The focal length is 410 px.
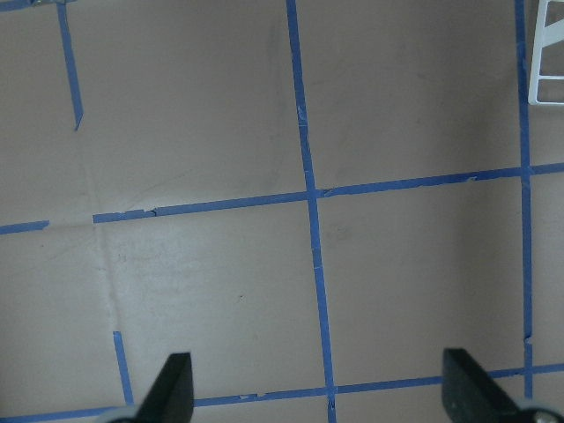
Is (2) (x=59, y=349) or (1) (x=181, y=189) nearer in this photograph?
(1) (x=181, y=189)

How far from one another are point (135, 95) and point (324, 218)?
24.7cm

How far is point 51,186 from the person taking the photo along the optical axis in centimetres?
46.2

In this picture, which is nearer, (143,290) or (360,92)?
(360,92)

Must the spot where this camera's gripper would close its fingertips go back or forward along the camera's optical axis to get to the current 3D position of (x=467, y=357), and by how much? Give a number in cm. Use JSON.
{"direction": "back", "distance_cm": 2.5}

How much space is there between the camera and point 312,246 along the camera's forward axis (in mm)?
468

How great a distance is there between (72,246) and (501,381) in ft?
1.74

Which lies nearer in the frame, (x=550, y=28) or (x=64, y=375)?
(x=550, y=28)

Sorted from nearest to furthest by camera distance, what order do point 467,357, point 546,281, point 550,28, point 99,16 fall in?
1. point 467,357
2. point 550,28
3. point 99,16
4. point 546,281

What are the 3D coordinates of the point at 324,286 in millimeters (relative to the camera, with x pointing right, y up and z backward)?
(47, -87, -475)

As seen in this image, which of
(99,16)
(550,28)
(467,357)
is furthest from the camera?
(99,16)

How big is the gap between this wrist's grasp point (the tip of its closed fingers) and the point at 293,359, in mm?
349

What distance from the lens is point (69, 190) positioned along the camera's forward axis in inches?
18.20

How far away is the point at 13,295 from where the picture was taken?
0.48 m

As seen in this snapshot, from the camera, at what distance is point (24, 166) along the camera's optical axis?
1.505ft

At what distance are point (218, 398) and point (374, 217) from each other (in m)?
0.29

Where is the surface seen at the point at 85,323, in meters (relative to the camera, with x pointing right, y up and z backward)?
(-0.236, -0.133, -0.486)

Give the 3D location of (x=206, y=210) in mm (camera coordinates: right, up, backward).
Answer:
(-87, 2, -463)

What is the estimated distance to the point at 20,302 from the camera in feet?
1.59

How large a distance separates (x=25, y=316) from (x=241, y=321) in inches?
10.15

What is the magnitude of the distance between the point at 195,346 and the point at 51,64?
355 millimetres

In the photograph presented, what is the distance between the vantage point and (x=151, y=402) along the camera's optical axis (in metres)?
0.11

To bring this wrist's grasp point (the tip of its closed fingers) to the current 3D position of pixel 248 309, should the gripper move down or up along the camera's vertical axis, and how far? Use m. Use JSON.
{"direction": "down", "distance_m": 0.057}

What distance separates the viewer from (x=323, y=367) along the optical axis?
48.9 centimetres

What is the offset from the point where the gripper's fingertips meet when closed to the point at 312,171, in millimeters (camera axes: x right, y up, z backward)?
(20, 102, -295)

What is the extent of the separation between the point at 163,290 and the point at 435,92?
0.38 m

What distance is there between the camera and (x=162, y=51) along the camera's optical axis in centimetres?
43.8
